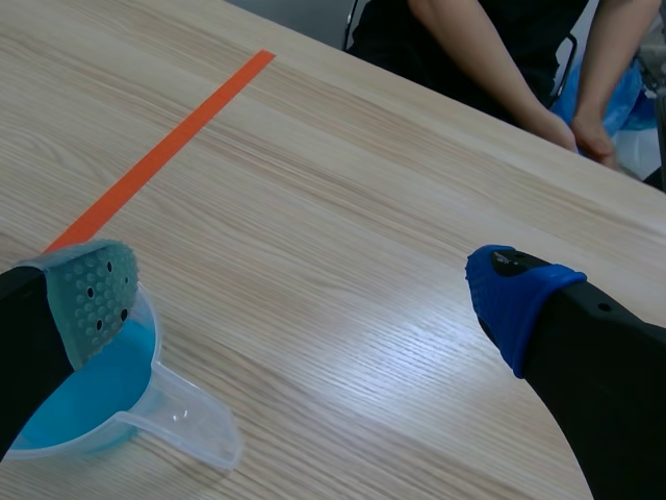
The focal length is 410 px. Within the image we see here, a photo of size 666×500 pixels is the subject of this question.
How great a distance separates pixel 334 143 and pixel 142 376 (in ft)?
0.94

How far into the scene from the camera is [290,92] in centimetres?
45.6

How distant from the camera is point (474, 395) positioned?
314 mm

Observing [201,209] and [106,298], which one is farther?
[201,209]

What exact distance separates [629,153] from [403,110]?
1560 mm

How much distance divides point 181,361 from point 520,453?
0.26m

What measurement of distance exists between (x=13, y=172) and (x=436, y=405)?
1.278 ft

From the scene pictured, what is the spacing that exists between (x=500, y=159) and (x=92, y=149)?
0.42 meters

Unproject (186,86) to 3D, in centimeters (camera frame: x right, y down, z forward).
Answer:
(-16.1, -17.0, 42.7)

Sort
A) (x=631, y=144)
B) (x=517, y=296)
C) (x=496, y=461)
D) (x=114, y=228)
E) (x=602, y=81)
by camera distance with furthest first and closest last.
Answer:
(x=631, y=144), (x=602, y=81), (x=114, y=228), (x=496, y=461), (x=517, y=296)

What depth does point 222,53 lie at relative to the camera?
1.536 feet

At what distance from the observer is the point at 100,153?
36.1 centimetres

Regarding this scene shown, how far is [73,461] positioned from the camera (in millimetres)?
240

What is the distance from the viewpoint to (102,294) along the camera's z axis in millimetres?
98

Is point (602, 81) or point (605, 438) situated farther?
point (602, 81)

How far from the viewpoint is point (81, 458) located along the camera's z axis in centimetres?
24.1

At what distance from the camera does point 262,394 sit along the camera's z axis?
283 mm

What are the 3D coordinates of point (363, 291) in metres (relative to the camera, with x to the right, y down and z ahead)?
(0.020, 0.036, 0.342)

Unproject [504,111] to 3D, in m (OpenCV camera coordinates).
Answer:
(0.295, -0.243, 0.724)

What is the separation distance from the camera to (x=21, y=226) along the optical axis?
0.31 meters

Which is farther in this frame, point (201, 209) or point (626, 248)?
point (626, 248)

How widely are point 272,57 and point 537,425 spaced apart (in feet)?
1.53

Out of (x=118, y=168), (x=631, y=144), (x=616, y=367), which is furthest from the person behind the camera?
(x=631, y=144)
